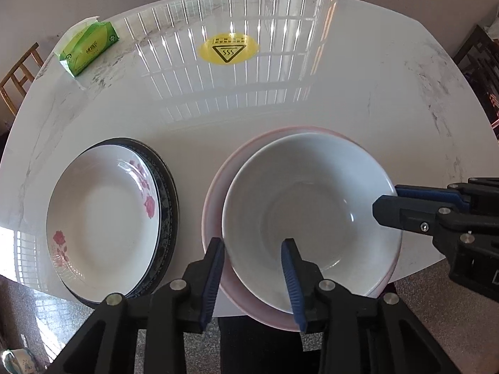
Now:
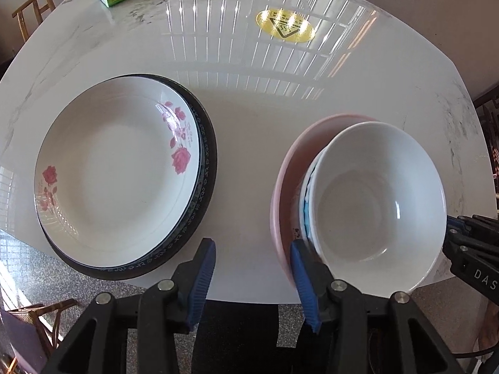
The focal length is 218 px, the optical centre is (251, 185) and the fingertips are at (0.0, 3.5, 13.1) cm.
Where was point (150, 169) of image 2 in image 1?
[131, 219]
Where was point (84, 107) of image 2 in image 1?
[71, 179]
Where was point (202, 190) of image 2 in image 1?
[170, 228]
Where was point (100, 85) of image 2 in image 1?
[78, 158]
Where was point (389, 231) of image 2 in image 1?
[350, 231]
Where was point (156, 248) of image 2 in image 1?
[143, 279]
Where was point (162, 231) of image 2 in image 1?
[145, 266]
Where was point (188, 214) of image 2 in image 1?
[163, 249]
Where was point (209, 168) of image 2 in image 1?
[172, 208]
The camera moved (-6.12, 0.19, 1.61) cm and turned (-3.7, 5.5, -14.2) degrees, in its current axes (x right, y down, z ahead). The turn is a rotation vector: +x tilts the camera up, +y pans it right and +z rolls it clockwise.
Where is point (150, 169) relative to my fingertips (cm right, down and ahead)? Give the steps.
Same point in image 1: (131, 219)
Lens distortion: too large to triangulate
Estimated depth ≈ 17.6 cm
Right of the camera ≈ -8.9 cm
Down from the camera ≈ -1.4 cm
Offset = (right, down, depth) - fingertips = (-8.9, -1.4, 17.6) - (0.0, 3.5, 13.1) = (-8.9, -4.9, 4.5) cm
If I closed now, would that point be between the fingertips? no
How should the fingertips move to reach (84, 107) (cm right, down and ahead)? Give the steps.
Same point in image 1: (71, 179)
Lens distortion: too large to triangulate
Estimated depth ≈ 15.7 cm
Right of the camera ≈ -16.5 cm
Down from the camera ≈ -7.7 cm
Offset = (right, down, depth) - fingertips = (-16.5, -7.7, 15.7) - (0.0, 3.5, 13.1) = (-16.5, -11.2, 2.6) cm
If I closed now, would that point be between the fingertips? no
